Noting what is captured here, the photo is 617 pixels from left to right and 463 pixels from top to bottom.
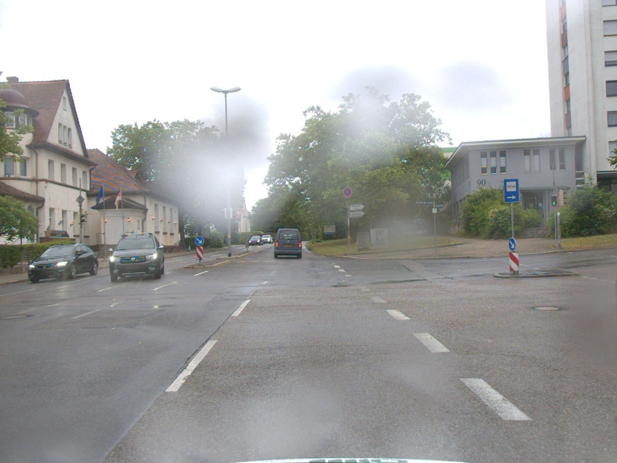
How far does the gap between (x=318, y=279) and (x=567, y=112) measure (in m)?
50.5

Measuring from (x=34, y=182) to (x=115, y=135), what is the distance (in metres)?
25.7

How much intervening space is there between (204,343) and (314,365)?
2457mm

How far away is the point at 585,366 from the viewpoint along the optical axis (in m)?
7.20

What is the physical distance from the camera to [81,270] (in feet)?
89.7

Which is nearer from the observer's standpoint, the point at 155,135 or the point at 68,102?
the point at 68,102

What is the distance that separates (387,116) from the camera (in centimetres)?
7435

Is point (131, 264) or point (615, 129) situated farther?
point (615, 129)

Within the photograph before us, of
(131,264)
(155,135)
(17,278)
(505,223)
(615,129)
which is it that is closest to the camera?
(131,264)

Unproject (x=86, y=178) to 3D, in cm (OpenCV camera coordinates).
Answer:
(-1953, -446, 5523)

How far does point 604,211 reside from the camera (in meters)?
42.3

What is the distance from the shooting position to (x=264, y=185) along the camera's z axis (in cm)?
6502

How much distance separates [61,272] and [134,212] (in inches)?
1057

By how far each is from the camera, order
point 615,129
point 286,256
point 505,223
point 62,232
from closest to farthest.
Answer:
1. point 286,256
2. point 505,223
3. point 62,232
4. point 615,129

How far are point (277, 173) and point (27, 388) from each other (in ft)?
185

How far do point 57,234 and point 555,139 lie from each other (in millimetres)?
43713

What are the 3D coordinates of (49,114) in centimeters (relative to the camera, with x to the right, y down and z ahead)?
(-2029, -877, 4933)

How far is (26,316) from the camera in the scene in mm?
13525

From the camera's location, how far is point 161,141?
7140cm

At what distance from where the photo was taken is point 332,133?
58819 millimetres

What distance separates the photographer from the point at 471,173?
58.5 metres

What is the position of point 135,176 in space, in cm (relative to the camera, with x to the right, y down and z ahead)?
(-1700, -520, 6168)

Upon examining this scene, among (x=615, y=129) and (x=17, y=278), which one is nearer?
(x=17, y=278)
